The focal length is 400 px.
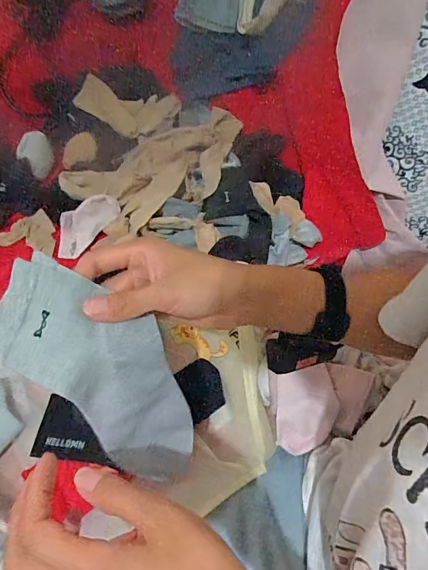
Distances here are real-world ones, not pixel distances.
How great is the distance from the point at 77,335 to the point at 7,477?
0.31 m

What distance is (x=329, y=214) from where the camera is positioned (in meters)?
0.62

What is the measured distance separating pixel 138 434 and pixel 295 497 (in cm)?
22.3

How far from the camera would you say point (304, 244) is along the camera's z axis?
0.63 m

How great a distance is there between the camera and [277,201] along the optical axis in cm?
63.7

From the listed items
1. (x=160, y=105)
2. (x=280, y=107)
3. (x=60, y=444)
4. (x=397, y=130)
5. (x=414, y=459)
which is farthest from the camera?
(x=160, y=105)

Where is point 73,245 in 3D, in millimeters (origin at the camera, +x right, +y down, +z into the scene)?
(-235, -65, 667)

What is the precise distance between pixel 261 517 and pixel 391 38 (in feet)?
2.03

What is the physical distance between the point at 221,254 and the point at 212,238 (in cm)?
2.8

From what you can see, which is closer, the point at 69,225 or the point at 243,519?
the point at 243,519

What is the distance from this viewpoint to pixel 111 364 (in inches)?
12.44

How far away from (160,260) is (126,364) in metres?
0.09

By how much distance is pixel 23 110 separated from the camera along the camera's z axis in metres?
0.75

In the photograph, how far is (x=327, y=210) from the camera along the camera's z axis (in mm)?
625

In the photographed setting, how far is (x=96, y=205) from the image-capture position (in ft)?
2.21

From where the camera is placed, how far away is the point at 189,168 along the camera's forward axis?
2.202ft

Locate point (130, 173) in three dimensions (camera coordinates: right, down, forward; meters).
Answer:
(-0.145, -0.193, 0.691)

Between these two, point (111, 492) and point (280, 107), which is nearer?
point (111, 492)

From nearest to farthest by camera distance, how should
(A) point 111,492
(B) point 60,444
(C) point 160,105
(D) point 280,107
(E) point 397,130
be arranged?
(A) point 111,492 < (B) point 60,444 < (E) point 397,130 < (D) point 280,107 < (C) point 160,105

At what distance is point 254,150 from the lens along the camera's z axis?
68.9 cm

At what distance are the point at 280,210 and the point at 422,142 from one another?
21.3cm

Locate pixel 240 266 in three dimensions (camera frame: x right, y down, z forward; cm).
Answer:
(2.3, -1.6, 34.3)

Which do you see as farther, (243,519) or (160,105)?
(160,105)
